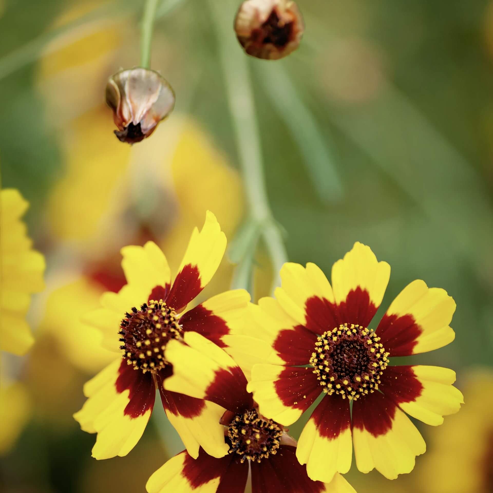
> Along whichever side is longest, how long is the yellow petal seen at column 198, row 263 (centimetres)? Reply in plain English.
I'd say 1.2 centimetres.
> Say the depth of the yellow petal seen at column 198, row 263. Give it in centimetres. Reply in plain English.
About 9.8 centimetres from the camera.
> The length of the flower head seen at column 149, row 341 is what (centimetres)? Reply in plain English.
About 3.3 centimetres.
